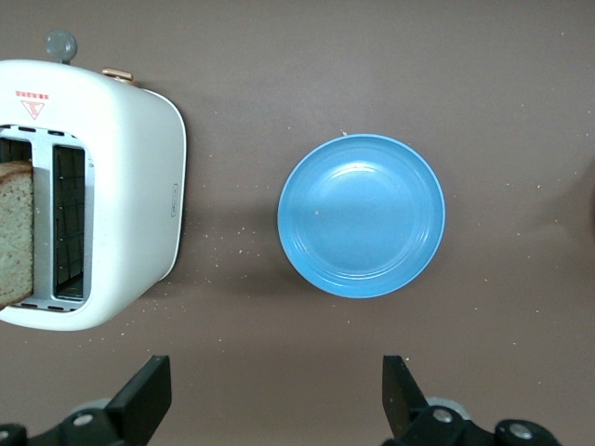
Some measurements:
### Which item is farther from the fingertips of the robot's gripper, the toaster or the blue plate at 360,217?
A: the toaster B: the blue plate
B

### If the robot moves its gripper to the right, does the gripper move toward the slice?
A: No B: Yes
A

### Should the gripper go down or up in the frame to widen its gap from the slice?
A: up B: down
B

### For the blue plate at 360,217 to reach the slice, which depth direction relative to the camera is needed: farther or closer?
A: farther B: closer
B

